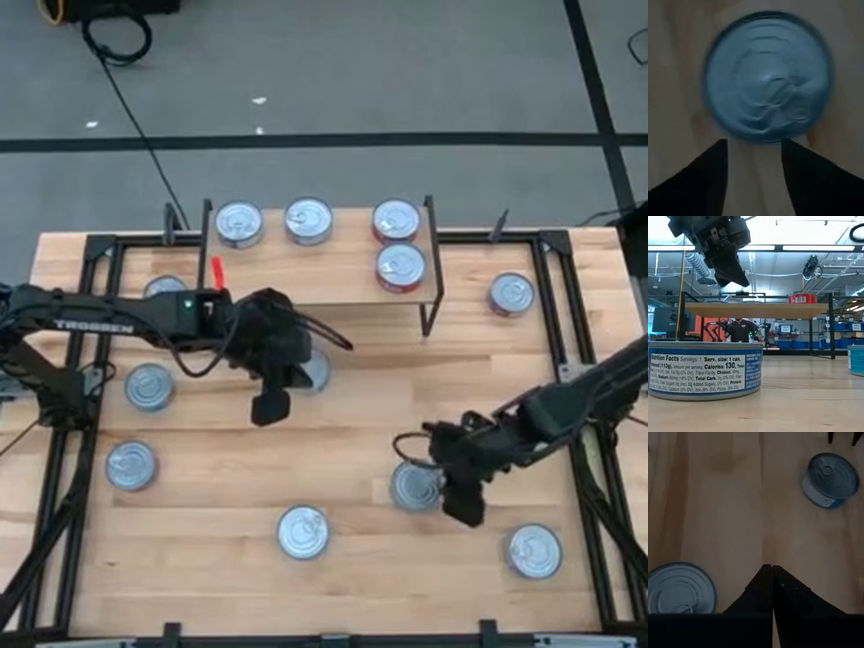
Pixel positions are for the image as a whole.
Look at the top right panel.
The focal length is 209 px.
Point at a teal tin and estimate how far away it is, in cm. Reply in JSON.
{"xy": [767, 76], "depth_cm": 13.8}
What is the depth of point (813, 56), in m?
0.13
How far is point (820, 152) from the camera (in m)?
0.15
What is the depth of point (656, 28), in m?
0.20
